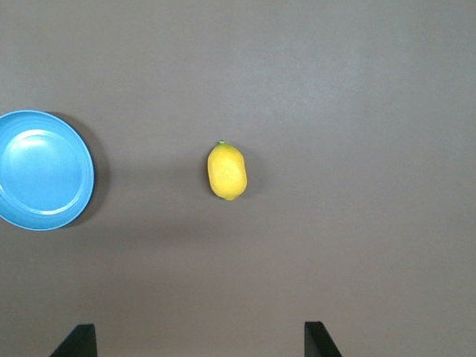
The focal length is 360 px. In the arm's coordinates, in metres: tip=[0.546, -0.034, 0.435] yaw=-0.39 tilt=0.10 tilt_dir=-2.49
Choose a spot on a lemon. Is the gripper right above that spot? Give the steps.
Lemon: pixel (228, 172)
Where the gripper would land: (226, 187)
Offset right in the picture ≈ 0.002 m
Offset up in the picture ≈ 0.024 m
Picture right, in the arm's axes = (cos(yaw), sin(yaw)) = (cos(-0.39), sin(-0.39)) = (0.925, -0.380)
Picture up, in the arm's axes = (-sin(yaw), cos(yaw)) = (0.380, 0.925)
Move = offset right × picture right + offset up × picture up = 0.002 × (0.925, -0.380) + 0.024 × (0.380, 0.925) = (0.011, 0.021) m
Target = tip + move = (0.546, -0.034) + (0.011, 0.021) = (0.557, -0.013) m
Distance to move = √(0.011² + 0.021²) = 0.024 m
Lined up (within 0.02 m)? 0.024 ≥ 0.02, so no
